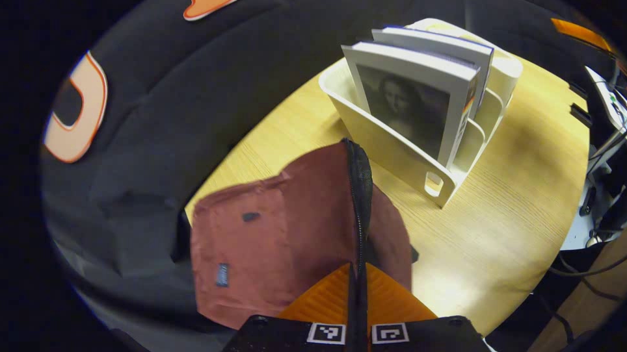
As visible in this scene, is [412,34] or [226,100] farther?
[226,100]

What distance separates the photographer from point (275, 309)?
24.7 centimetres

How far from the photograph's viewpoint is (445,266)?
25.7 centimetres

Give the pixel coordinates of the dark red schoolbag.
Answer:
(274, 239)

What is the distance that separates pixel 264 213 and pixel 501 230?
411mm

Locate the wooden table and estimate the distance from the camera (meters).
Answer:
[501, 232], 0.234 meters

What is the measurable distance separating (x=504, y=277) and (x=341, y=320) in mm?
350

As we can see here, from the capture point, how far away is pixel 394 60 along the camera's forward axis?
16.8 cm

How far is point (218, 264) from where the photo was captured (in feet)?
1.01

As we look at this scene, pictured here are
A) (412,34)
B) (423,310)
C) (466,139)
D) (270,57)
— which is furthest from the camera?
(270,57)

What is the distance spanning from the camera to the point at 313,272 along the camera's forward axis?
262mm

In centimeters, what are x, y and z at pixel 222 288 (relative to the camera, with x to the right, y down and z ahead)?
(-16.6, 20.9, 28.2)

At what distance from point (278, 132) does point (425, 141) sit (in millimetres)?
390

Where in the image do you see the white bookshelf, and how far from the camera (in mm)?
(391, 148), 269 mm

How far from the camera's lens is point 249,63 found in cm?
39.3

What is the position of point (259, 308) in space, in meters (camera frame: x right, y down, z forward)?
(-0.094, 0.223, 0.250)

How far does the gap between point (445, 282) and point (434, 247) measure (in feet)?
0.24

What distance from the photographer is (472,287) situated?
0.718 ft

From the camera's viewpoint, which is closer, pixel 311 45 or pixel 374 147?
pixel 374 147

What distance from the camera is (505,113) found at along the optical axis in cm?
30.9
